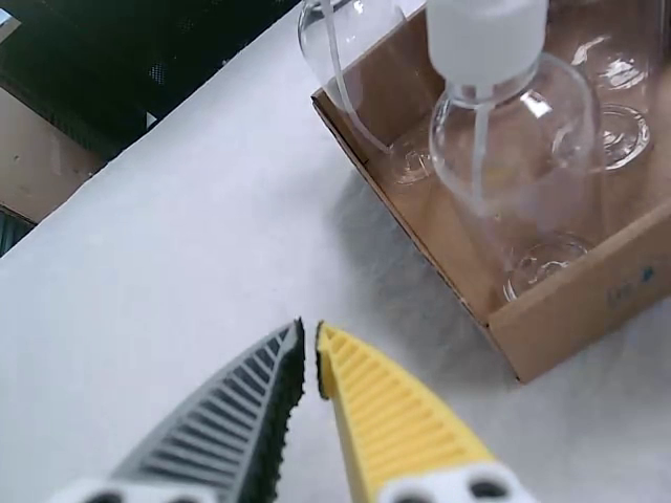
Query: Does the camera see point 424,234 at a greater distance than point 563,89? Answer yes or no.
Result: Yes.
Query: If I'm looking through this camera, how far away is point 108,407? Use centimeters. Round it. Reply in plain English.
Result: The camera is 23 cm from point 108,407.
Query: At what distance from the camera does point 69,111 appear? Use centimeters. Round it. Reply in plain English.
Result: About 77 cm from the camera.
